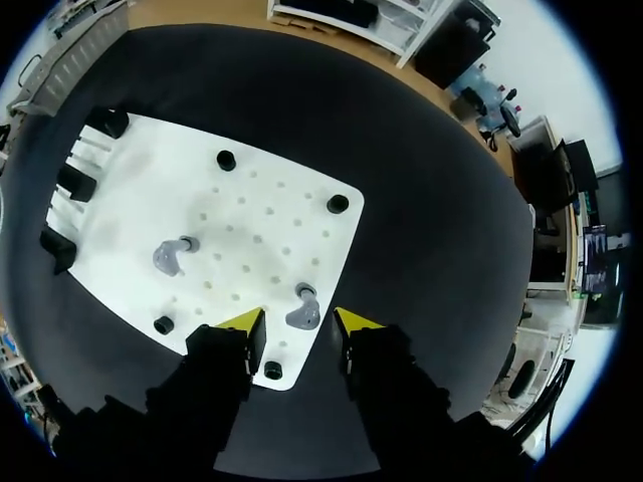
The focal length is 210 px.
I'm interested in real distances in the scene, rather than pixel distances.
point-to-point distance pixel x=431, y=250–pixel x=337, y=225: 93 mm
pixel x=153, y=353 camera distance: 114 mm
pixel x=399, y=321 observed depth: 152 mm
